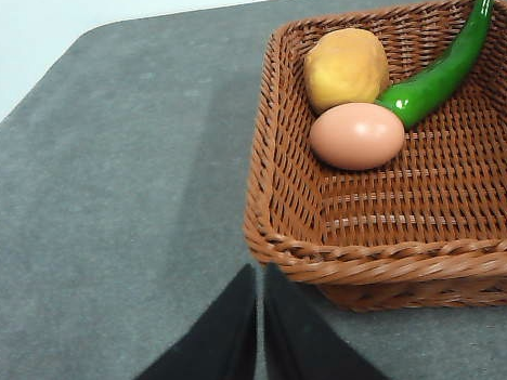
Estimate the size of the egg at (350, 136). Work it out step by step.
Actual size: about 5.9 cm
Opposite edges: (310, 136), (404, 136)
Apparent size = 404 - 310 = 94 px
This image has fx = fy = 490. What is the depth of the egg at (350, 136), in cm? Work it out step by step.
Distance from the camera = focal length * actual size / apparent size = 490 * 5.9 / 94 = 30.8 cm
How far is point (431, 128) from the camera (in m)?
0.355
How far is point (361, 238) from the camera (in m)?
0.278
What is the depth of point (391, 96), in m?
0.341
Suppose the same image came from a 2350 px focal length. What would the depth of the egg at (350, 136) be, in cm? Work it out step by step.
Distance from the camera = focal length * actual size / apparent size = 2350 * 5.9 / 94 = 147.5 cm
